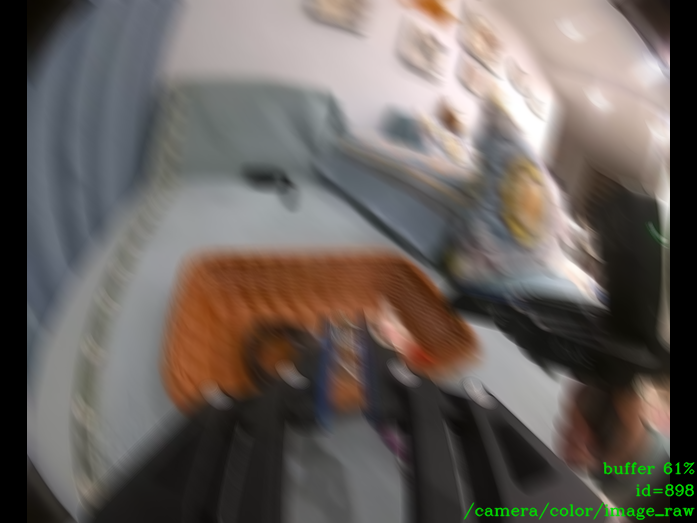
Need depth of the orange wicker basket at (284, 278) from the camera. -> 29.8cm
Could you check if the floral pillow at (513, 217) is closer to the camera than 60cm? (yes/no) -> yes
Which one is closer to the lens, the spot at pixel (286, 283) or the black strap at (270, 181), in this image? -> the spot at pixel (286, 283)
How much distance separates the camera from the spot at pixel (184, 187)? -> 70.1cm
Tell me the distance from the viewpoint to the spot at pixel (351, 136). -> 96.1cm
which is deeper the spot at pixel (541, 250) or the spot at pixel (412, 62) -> the spot at pixel (412, 62)
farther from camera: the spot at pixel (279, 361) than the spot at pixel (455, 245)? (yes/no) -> no
